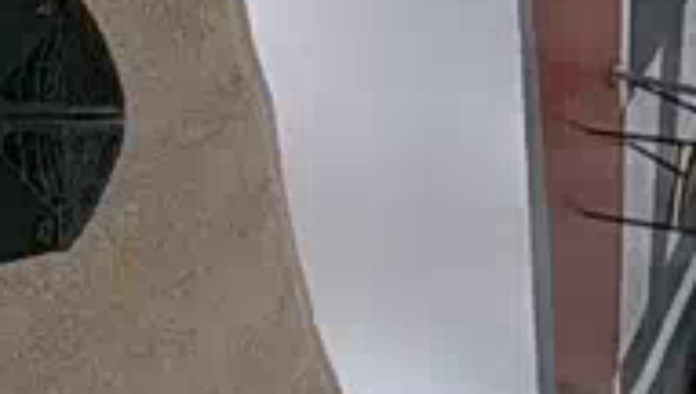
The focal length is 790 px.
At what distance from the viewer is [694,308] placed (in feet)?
23.052

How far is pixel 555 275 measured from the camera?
361.8 centimetres

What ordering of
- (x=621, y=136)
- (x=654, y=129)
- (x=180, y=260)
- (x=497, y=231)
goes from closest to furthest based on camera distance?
(x=180, y=260)
(x=497, y=231)
(x=621, y=136)
(x=654, y=129)

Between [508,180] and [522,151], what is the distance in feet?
0.083

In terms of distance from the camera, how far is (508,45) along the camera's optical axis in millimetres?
510

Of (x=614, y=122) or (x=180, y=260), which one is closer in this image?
(x=180, y=260)

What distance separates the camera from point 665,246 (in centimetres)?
540.6

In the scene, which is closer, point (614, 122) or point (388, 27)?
point (388, 27)

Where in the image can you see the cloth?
(162, 322)

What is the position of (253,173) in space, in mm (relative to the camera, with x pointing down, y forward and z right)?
(-11, 338, -40)

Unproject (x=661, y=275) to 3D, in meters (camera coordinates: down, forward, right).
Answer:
(0.550, 5.552, 2.221)

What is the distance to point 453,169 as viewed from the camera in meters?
0.501

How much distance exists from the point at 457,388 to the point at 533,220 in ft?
8.750

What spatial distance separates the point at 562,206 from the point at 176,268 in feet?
10.776

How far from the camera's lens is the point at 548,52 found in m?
2.827

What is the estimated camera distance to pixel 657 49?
4.012m

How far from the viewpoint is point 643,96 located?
4021 mm

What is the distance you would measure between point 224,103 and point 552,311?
3.622m
